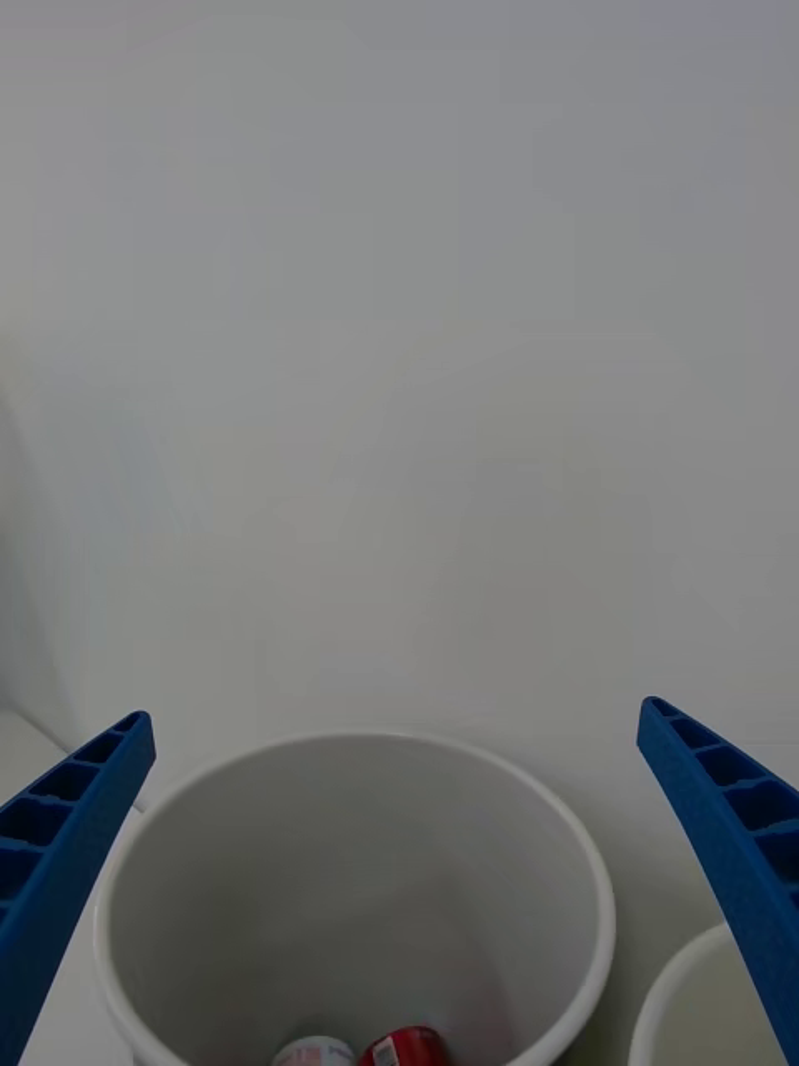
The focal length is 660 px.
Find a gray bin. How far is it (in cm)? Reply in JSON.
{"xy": [200, 866], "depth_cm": 31.0}
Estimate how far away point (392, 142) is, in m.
0.325
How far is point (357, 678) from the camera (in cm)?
42.1
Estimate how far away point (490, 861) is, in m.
0.326
